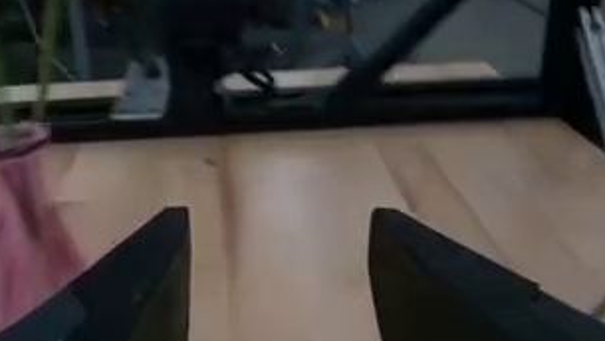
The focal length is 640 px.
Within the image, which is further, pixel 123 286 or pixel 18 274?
pixel 18 274

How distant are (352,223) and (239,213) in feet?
0.282

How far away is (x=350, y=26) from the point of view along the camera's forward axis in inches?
129.00

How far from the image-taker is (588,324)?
0.238 ft

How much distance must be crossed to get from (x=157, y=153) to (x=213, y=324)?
0.248 metres

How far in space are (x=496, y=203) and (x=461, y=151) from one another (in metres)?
0.090

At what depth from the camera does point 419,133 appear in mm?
626

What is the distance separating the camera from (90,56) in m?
2.899

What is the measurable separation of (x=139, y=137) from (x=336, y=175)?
0.201m

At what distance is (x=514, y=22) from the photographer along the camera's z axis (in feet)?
12.377

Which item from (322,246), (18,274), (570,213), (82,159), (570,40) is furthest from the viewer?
(570,40)

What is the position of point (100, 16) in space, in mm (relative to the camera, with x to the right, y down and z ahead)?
(-1002, -759, 3050)

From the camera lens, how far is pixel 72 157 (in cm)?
58.0

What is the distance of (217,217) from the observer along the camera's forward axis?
0.489m

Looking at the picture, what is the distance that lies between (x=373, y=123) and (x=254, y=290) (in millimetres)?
283

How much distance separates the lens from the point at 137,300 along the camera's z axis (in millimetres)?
71

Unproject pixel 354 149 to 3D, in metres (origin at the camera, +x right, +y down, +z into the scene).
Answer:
(0.045, -0.020, 0.595)

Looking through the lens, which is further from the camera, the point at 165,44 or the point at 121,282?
the point at 165,44

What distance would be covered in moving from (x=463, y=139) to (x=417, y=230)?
535mm

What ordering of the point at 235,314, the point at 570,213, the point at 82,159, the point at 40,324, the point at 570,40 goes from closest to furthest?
the point at 40,324, the point at 235,314, the point at 570,213, the point at 82,159, the point at 570,40

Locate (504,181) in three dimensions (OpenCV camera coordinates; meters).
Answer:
(0.161, 0.008, 0.541)

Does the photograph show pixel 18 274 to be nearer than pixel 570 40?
Yes

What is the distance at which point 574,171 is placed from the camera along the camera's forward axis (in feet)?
1.837
